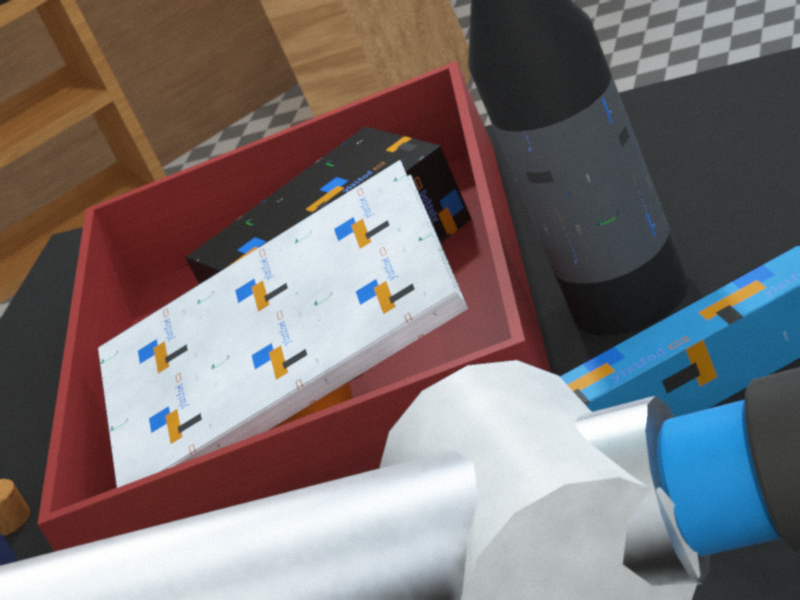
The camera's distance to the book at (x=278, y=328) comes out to 1.19 m.
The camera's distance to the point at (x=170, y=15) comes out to 3.99 m.
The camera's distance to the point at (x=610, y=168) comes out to 1.14 m.
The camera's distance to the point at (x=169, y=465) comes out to 1.15 m.
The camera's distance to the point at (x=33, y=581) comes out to 0.75 m.
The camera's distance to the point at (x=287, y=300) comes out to 1.21 m.
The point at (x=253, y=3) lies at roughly 4.06 m from the camera.
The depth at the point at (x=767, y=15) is 3.58 m.
